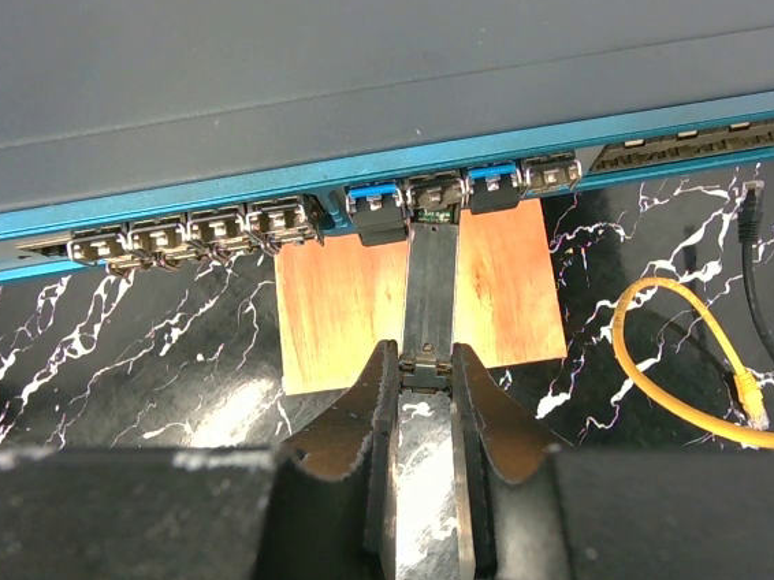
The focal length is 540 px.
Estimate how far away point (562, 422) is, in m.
0.411
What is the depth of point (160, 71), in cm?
12.5
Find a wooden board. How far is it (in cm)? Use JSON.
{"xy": [338, 290], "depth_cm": 43.2}
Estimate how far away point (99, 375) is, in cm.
45.4
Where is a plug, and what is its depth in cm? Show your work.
Pixel: (751, 208)
Edges: (748, 243), (751, 181)
Size in pixels = sqrt((751 - 748)**2 + (243 - 181)**2) = 62 px
Real size ~ 4.4 cm
Depth = focal length * real size / size in pixels = 540 * 4.4 / 62 = 38.3 cm
